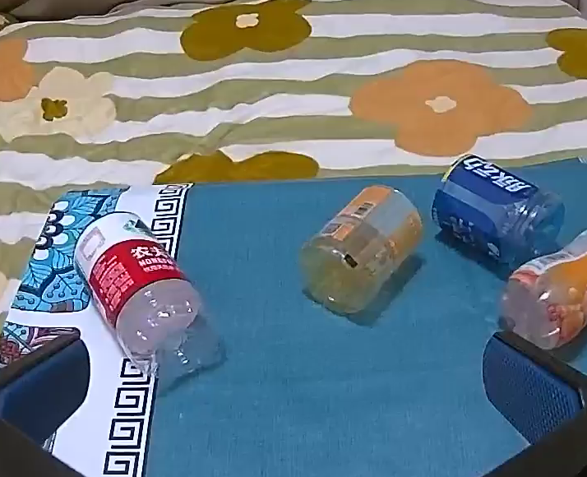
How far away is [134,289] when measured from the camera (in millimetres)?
383

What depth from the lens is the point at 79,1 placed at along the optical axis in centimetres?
143.6

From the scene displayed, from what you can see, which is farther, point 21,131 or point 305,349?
point 21,131

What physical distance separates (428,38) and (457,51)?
70 millimetres

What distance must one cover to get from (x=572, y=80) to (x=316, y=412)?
0.872 metres

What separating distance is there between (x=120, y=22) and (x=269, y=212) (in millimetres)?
922

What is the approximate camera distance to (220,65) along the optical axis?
1.104 meters

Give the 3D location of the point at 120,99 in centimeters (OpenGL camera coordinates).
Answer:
(-31.5, 24.9, -106.7)

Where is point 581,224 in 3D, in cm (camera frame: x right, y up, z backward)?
(24.4, 0.9, -48.2)

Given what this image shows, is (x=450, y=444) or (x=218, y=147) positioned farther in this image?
(x=218, y=147)

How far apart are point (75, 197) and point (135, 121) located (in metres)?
0.494

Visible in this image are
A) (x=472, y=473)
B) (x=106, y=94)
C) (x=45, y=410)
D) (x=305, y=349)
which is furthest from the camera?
(x=106, y=94)

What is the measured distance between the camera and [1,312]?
0.699 metres

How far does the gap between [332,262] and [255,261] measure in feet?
0.304

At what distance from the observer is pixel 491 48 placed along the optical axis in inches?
43.05

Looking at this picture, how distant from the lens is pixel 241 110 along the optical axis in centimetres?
99.1

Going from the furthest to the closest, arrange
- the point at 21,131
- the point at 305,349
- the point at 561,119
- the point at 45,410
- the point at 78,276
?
the point at 21,131 → the point at 561,119 → the point at 78,276 → the point at 305,349 → the point at 45,410

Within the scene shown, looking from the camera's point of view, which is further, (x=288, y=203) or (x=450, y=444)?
(x=288, y=203)

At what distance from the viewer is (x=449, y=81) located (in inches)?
39.79

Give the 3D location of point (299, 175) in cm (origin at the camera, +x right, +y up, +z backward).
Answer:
(0.9, 8.8, -86.2)

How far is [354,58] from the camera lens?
1080 millimetres

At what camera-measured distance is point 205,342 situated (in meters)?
0.408

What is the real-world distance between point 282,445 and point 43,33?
1.183 meters
